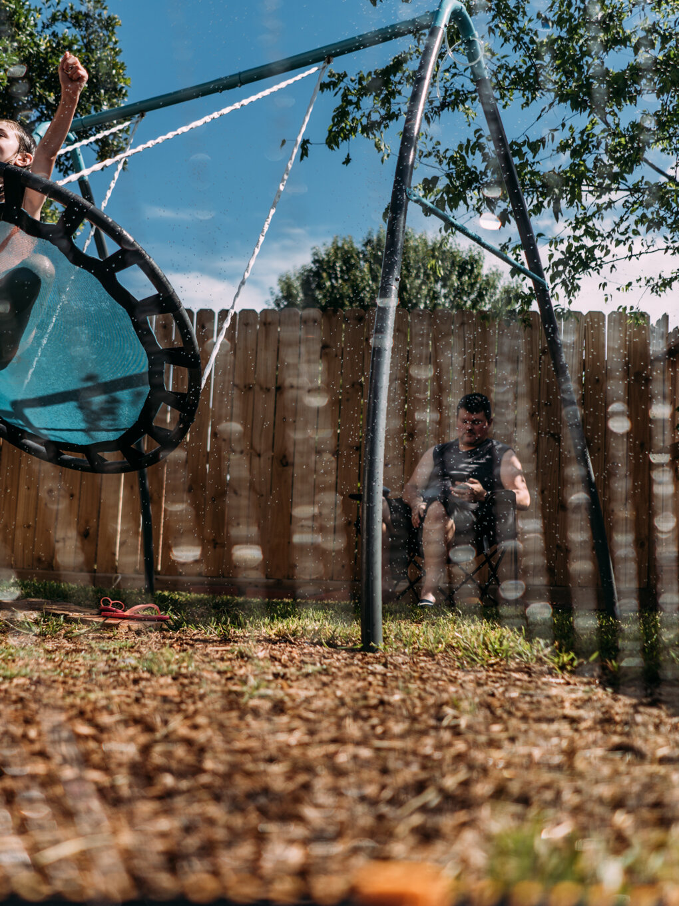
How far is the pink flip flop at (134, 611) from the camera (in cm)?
331.8
